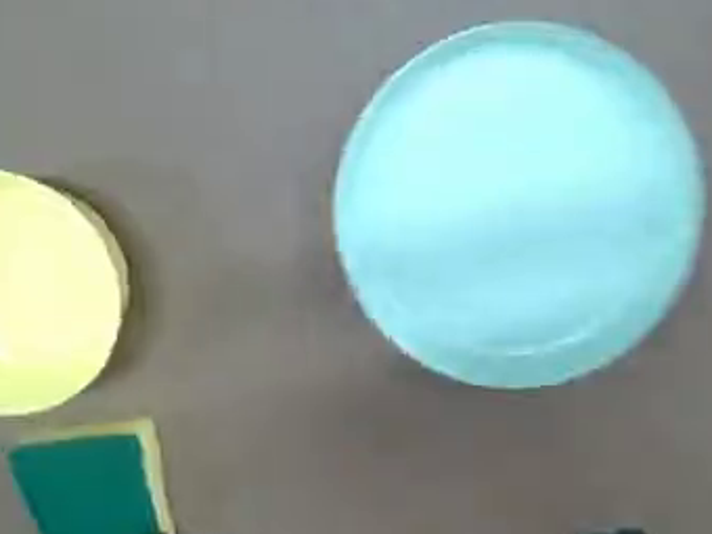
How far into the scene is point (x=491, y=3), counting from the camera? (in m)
The camera is 0.405 metres from point (x=491, y=3).

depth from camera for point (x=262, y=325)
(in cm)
Estimated at 44.1 centimetres.

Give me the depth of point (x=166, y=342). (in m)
Estimated at 0.446 metres.

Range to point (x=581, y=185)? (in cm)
Roughly 41.3 centimetres.

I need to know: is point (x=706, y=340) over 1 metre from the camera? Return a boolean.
False

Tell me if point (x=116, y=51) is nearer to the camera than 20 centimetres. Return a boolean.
False

